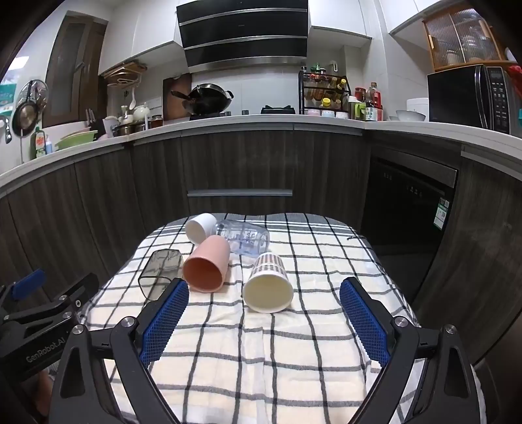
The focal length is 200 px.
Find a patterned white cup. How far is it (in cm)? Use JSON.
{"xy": [269, 282], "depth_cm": 27.2}
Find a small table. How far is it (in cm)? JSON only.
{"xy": [375, 261], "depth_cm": 39.3}
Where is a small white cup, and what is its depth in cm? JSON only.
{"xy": [200, 227], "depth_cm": 44.6}
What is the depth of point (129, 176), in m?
1.021
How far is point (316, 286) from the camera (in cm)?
33.9
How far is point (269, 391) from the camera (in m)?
0.170
